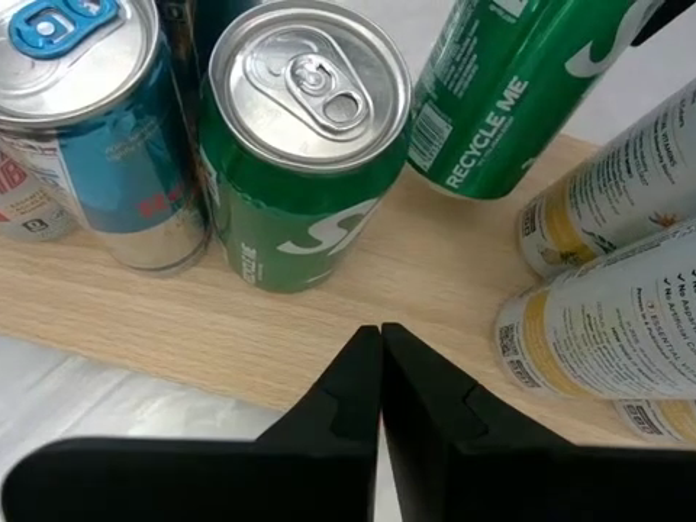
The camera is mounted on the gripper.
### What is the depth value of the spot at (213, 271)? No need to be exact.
Maybe 23 centimeters.

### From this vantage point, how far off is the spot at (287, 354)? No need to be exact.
About 22 centimeters from the camera.

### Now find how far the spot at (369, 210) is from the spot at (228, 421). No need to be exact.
16 centimeters

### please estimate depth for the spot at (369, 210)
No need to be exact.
The camera is 15 centimeters from the spot at (369, 210).

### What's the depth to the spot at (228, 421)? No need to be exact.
Estimated at 25 centimeters.

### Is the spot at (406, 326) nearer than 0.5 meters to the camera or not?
Yes

